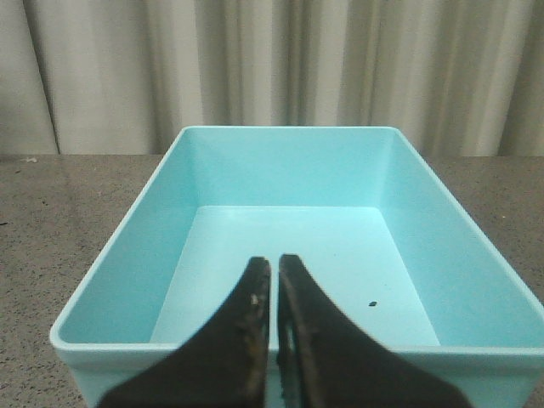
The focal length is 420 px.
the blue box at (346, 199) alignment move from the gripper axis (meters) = 0.09 right, 0.11 down
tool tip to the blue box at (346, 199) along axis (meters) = 0.36
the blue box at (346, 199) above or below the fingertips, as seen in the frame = above
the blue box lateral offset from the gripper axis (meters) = 0.09 right
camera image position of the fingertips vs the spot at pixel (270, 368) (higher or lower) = higher
